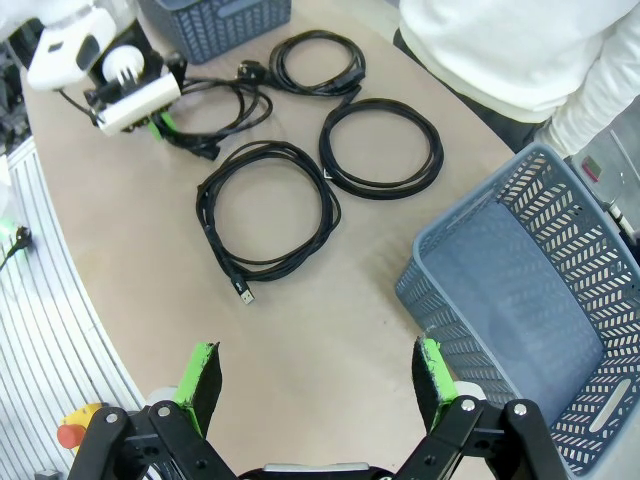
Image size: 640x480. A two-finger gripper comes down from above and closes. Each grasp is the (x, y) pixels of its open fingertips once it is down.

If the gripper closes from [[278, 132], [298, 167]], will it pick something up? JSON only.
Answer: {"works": false, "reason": "finger_hits_object"}

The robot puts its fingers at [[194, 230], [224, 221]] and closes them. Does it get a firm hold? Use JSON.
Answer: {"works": true}

